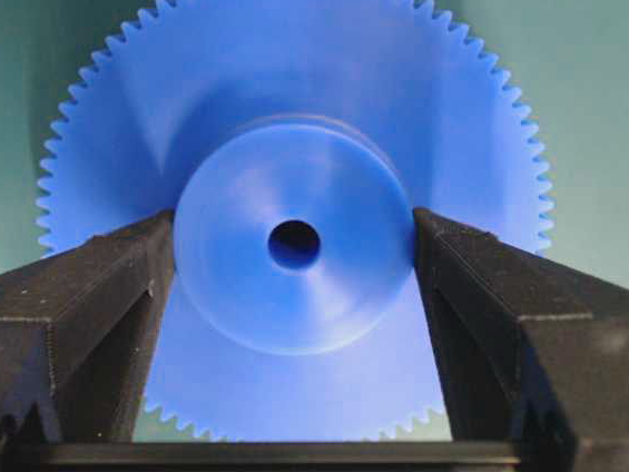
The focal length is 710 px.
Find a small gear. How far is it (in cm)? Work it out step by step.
Position in the image: (304, 95)
Opposite edges: (153, 409), (414, 0)
Apparent size = √((414 − 153)² + (409 − 0)²) = 485 px
Real size ≈ 12.1 cm
Depth = focal length × real size / apparent size = 710 × 12.1 / 485 = 17.7 cm
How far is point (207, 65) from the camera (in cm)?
16.0
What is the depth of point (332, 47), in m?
0.160
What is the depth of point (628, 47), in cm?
17.6
